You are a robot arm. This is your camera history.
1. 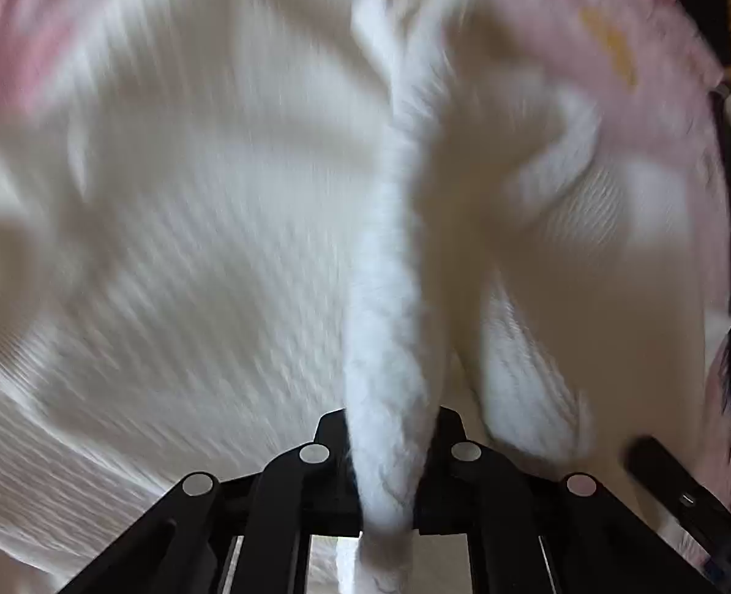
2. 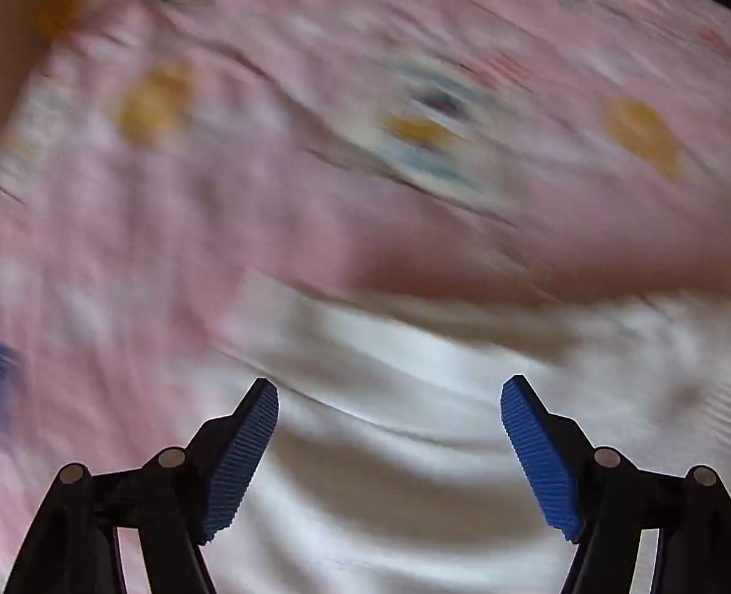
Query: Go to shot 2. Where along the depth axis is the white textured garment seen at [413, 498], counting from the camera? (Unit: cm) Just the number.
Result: 20.0
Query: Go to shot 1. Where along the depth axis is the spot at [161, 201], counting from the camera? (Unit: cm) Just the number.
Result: 10.7
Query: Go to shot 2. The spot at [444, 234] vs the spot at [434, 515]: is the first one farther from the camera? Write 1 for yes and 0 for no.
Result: 1
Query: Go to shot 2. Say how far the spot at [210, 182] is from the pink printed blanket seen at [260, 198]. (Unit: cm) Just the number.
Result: 5.1
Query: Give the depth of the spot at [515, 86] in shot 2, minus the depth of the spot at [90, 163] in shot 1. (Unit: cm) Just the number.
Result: 21.4
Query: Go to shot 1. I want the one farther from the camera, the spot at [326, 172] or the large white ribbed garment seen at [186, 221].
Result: spot at [326, 172]
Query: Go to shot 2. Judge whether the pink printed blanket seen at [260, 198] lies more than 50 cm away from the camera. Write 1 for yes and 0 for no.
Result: 0
